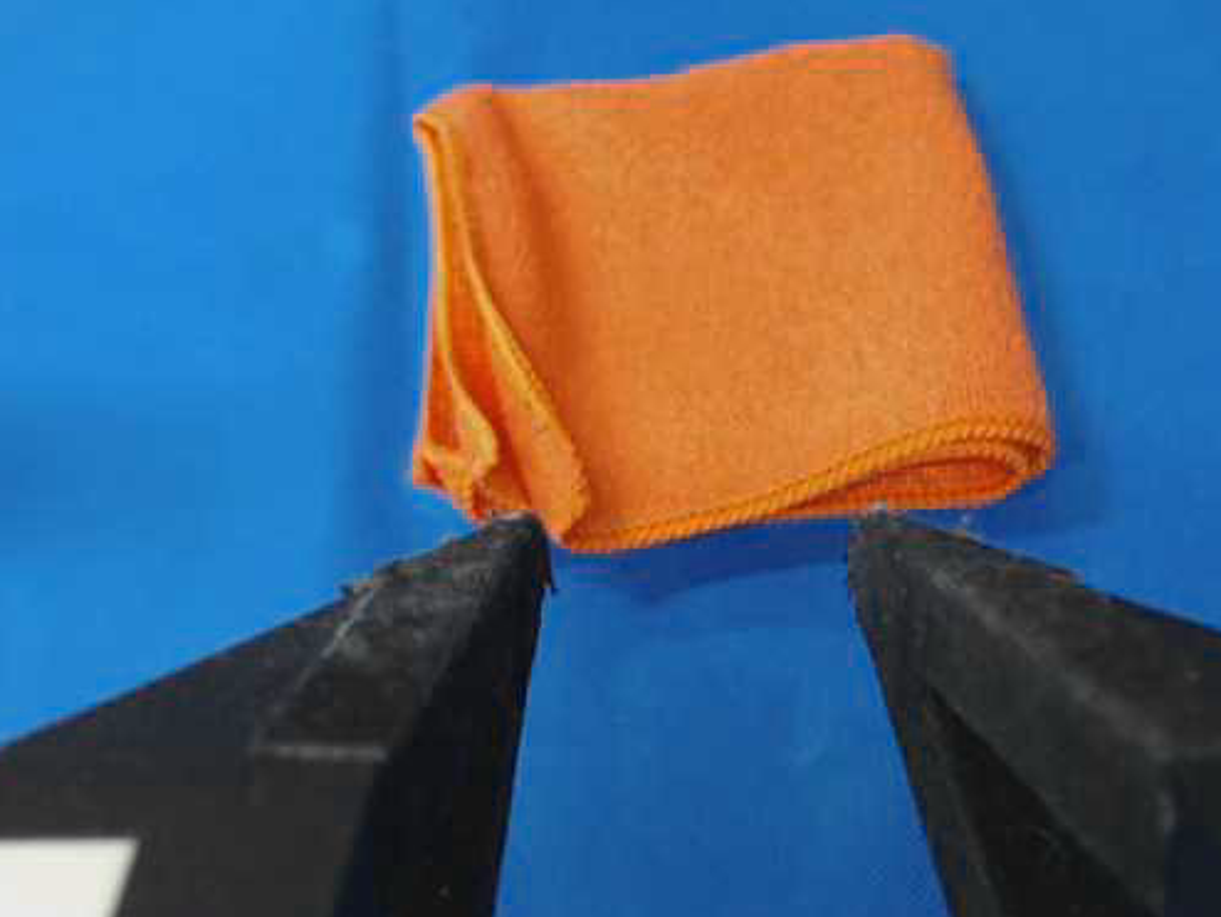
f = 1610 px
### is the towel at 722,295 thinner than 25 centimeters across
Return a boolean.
true

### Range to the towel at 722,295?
0.385 meters from the camera.

